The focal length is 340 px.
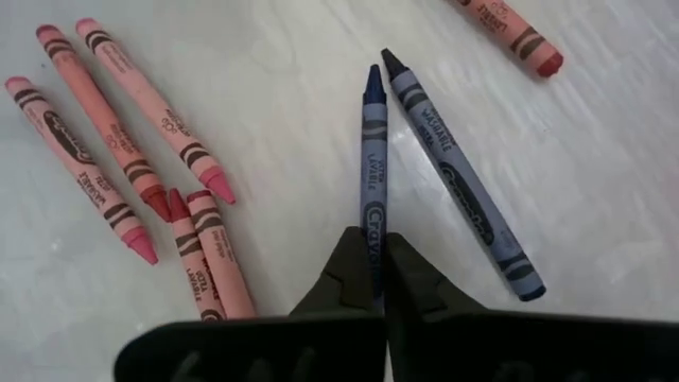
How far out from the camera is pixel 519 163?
99mm

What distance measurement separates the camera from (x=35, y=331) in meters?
0.11

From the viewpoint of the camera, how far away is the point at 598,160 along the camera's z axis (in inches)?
3.83

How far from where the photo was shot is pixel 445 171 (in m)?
0.10

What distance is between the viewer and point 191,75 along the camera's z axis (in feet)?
0.36

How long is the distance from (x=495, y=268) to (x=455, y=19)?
2.94 inches

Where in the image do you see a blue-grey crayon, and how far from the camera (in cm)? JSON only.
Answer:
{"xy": [458, 180], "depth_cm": 9.9}

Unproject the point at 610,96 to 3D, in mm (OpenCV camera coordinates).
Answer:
(77, -28, 97)

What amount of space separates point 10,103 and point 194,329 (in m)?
0.14

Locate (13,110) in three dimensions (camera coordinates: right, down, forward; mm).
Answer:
(-112, -28, 115)

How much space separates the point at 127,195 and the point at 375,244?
0.267ft

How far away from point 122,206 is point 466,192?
0.345 ft

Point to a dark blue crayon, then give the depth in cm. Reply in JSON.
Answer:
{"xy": [371, 150], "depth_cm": 9.9}

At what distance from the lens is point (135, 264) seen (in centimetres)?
11.1

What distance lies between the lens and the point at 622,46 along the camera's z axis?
0.318 ft

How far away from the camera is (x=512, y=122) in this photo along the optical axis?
10.0 centimetres
